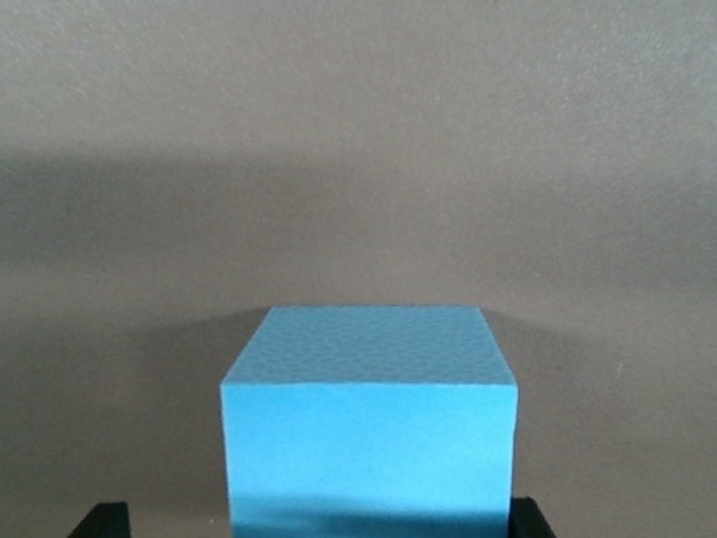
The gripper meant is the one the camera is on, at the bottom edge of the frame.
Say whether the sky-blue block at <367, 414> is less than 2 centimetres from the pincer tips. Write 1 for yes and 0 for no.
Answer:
0
